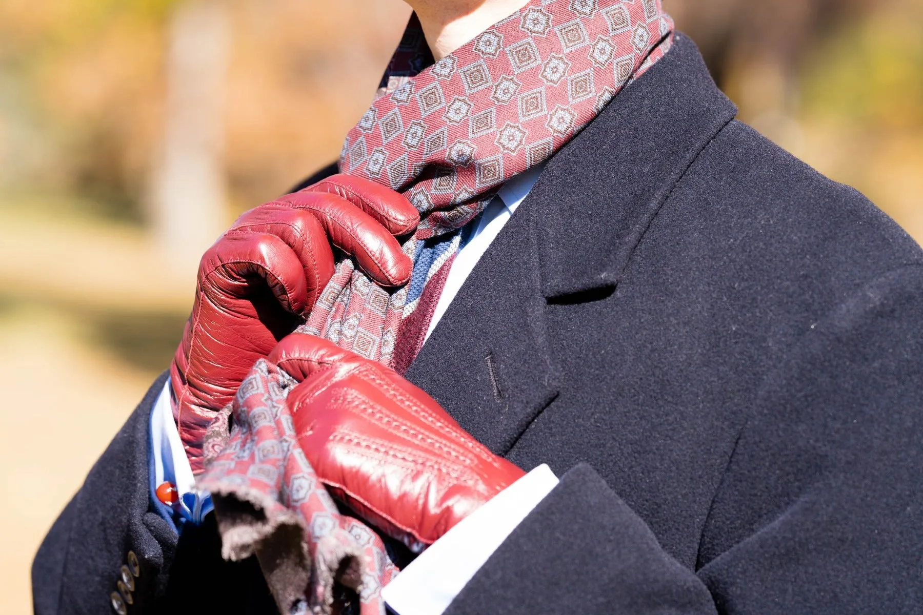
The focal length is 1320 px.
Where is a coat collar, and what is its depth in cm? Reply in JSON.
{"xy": [567, 249], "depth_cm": 64.7}
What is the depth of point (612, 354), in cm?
61.5
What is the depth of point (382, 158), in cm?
71.3
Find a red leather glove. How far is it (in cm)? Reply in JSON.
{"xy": [278, 286], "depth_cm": 66.8}
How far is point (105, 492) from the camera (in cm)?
76.6
